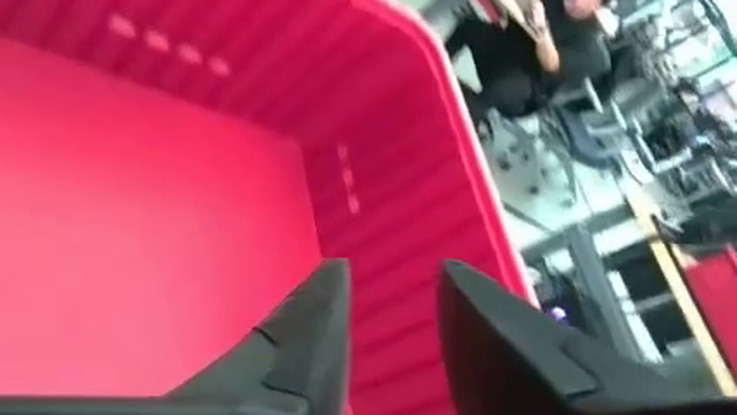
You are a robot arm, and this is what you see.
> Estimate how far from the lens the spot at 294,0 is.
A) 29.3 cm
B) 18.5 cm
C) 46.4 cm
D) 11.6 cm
C
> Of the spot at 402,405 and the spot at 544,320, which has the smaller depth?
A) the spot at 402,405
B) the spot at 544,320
B
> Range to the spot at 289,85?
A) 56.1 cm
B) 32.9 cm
A
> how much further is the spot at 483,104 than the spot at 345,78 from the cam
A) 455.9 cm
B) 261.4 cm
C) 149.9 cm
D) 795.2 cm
B
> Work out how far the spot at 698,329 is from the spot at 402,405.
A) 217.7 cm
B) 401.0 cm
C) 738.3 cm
A
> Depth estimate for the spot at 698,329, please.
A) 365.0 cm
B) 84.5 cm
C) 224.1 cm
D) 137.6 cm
C
